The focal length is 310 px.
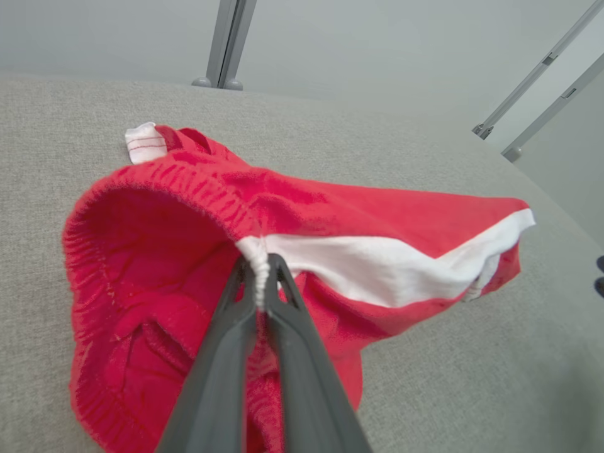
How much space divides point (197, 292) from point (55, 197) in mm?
114

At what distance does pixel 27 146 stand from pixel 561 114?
130.9 cm

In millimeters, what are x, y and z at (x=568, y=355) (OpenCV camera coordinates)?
(226, 110, 272)

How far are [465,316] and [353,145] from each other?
20.1 cm

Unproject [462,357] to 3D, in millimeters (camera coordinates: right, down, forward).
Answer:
(108, 88, 214)

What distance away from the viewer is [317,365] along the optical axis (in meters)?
0.07

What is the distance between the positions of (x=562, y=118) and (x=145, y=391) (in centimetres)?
130.0

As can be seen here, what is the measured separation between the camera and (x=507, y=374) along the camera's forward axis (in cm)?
22.4

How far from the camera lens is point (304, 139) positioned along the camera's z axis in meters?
0.32

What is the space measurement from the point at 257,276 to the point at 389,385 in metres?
0.13

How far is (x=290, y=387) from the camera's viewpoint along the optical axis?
61mm

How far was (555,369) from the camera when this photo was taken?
0.25m

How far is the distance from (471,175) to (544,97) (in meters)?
0.89

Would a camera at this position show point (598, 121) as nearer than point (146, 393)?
No

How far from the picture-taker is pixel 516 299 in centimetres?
28.4

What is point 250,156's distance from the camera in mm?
258

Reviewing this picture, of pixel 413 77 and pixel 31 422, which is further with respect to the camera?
pixel 413 77

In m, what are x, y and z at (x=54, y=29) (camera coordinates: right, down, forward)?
(-0.368, -0.296, 0.421)

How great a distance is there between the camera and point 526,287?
30.5 cm

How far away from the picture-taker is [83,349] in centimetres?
10.4

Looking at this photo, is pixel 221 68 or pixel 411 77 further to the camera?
pixel 411 77

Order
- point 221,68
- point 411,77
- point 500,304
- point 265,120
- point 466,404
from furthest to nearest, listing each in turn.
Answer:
point 411,77, point 221,68, point 265,120, point 500,304, point 466,404

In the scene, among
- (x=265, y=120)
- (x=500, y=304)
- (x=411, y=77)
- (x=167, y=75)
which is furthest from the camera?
(x=411, y=77)
